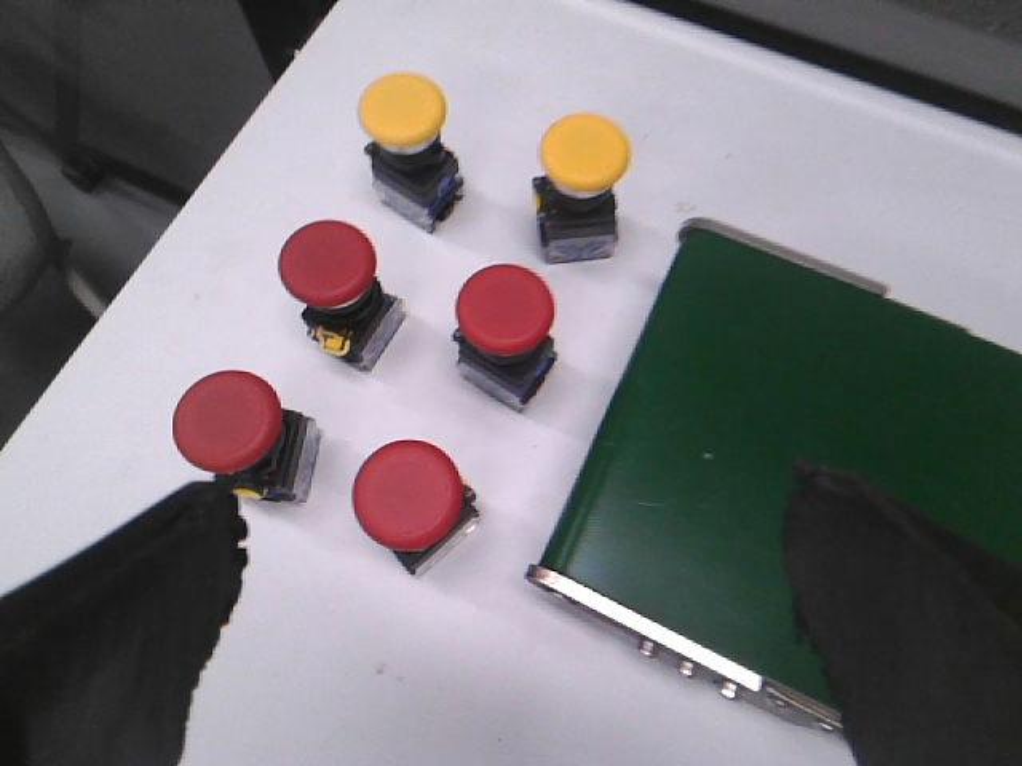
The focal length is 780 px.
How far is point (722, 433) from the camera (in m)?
0.286
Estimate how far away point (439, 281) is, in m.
0.384
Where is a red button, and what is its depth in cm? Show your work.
Pixel: (229, 418)
Edge pixels: (196, 382), (258, 459)
Size in the image = sqrt((258 - 196)^2 + (459 - 382)^2) = 99 px
True size: about 3.8 cm
Distance = focal length * true size / size in the image = 780 * 3.8 / 99 = 29.9 cm
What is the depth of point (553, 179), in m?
0.327
